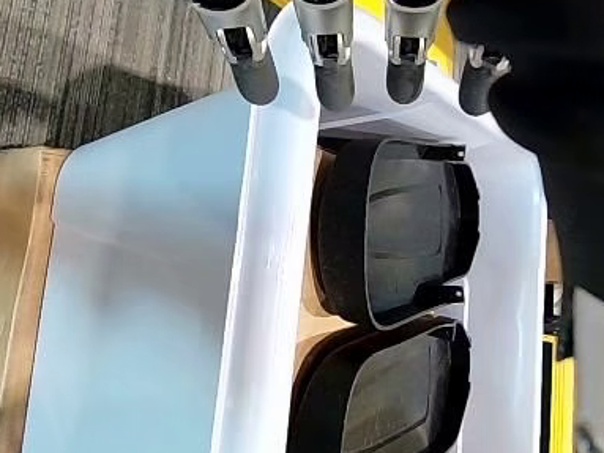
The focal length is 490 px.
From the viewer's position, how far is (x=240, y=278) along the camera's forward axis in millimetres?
201

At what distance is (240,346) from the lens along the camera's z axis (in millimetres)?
197

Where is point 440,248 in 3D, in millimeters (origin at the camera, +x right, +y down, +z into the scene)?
(129, 21, 448)

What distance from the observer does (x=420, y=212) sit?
1.388 feet

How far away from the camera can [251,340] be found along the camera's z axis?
0.646ft

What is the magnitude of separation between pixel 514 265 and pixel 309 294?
0.277 meters

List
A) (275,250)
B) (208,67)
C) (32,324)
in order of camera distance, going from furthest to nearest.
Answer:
1. (208,67)
2. (32,324)
3. (275,250)

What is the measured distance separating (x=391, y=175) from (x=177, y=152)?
0.168 metres

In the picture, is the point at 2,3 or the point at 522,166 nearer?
the point at 522,166

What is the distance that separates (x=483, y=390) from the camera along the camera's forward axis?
0.499 m

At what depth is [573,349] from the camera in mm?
73

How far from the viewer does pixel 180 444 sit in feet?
0.805

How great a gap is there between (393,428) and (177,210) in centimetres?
22.9

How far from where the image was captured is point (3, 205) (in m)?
0.441

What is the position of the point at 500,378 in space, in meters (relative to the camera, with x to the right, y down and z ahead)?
(0.204, 0.156, 0.493)

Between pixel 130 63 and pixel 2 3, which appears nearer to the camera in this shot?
pixel 2 3

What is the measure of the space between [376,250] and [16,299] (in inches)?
10.78

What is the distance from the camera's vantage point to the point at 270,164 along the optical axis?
0.666 ft

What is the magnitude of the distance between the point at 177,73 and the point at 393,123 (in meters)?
0.414

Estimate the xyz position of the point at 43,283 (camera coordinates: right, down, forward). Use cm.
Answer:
(-19.7, 4.3, 41.1)

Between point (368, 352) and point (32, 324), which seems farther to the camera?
point (32, 324)

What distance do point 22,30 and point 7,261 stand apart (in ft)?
0.895

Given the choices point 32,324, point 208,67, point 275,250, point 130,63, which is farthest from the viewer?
point 208,67
